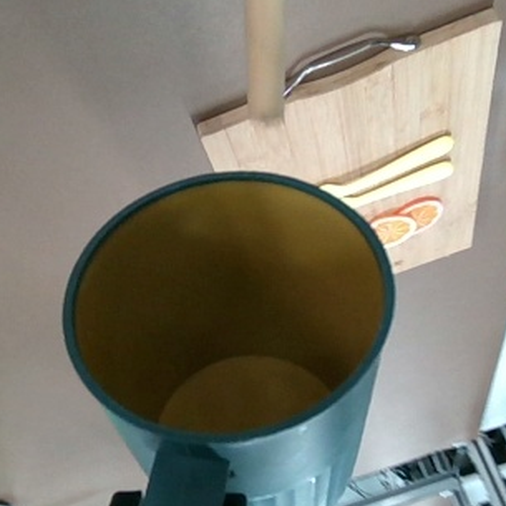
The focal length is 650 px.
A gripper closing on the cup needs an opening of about nine centimetres.
